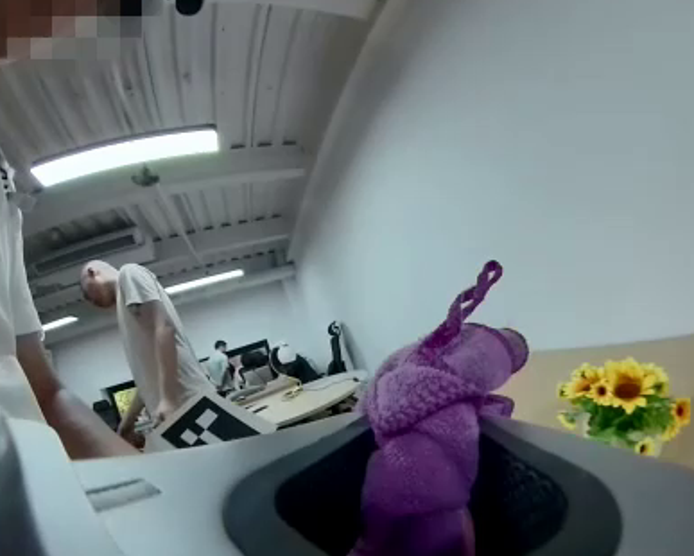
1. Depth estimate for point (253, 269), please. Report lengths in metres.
Approximately 4.940 m.
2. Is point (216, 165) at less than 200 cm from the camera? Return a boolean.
False
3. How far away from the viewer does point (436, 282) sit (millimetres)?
Approximately 1323 mm.
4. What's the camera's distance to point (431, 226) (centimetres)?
Approximately 126.4 cm.
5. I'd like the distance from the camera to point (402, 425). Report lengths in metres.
Approximately 0.079 m.
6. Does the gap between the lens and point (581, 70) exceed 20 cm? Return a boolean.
True
